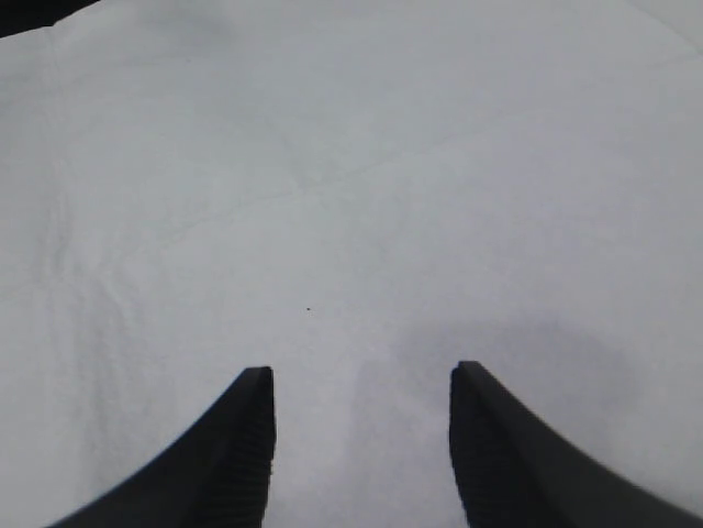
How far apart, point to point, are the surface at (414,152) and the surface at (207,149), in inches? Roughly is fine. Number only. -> 5
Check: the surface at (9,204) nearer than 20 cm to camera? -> no
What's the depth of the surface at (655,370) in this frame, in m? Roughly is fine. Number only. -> 0.21
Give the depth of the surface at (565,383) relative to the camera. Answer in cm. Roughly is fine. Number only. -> 20
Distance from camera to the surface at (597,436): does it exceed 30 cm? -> no
